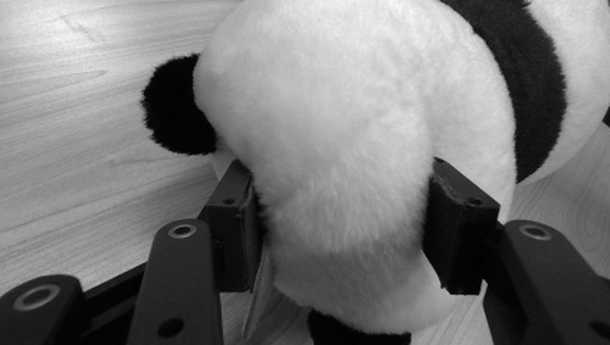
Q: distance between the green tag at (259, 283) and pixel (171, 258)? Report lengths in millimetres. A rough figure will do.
34
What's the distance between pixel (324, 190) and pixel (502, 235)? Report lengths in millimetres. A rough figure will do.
47
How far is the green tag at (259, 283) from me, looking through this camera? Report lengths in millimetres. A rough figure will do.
89
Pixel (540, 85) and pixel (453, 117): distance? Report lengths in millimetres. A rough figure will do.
49
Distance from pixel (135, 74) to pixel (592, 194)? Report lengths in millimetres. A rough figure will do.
398
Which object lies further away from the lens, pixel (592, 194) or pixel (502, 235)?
pixel (592, 194)
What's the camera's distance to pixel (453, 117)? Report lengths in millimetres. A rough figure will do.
108
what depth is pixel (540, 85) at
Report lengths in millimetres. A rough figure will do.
125
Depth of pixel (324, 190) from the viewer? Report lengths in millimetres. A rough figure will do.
96
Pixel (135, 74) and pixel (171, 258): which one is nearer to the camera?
pixel (171, 258)
